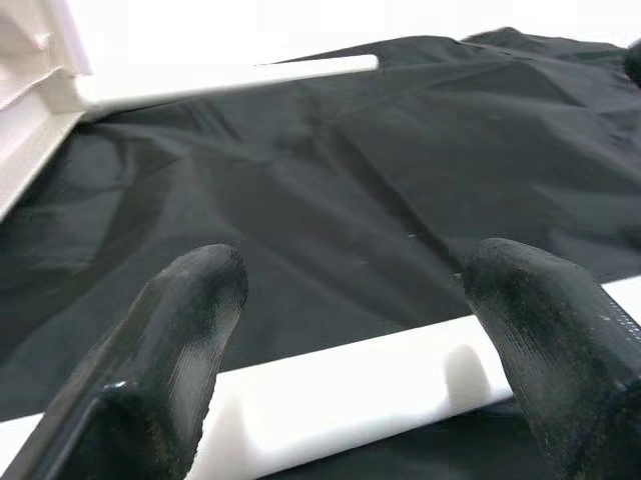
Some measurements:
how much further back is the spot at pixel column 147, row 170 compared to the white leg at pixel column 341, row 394 0.219 m
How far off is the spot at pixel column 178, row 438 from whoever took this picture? 0.064 m
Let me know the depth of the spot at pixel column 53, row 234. 0.272 m
